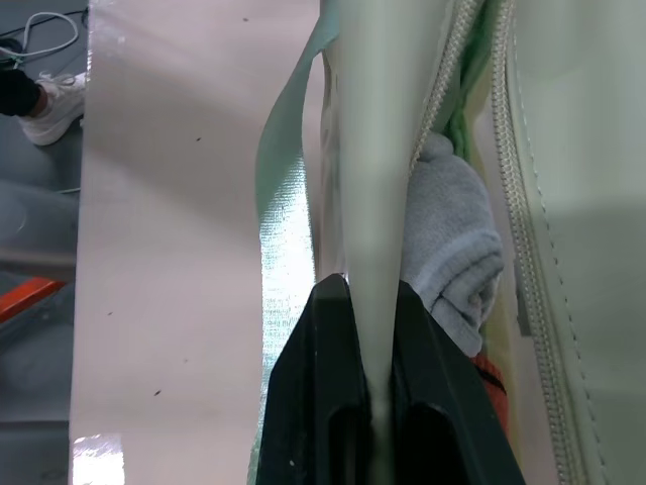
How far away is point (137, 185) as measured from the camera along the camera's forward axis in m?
0.25

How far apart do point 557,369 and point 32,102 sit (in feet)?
3.96

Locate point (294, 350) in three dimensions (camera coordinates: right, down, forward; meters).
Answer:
(-0.004, 0.018, 0.066)

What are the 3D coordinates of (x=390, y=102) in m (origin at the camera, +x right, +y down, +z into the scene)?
(0.012, -0.023, 0.066)

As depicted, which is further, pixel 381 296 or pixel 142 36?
pixel 142 36

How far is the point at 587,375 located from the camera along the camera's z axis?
0.311ft

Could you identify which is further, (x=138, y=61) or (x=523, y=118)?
(x=138, y=61)

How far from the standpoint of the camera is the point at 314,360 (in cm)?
6.3

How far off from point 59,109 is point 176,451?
1.10 meters

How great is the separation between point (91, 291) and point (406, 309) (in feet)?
0.68

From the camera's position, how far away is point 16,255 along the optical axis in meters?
0.38

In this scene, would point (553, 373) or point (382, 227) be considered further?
point (553, 373)

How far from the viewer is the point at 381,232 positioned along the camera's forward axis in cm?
6.8

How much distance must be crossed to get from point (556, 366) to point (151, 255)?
0.20 m

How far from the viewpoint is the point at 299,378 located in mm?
61

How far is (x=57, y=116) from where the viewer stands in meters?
1.01

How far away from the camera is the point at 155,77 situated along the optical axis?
279mm

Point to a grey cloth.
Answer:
(453,253)
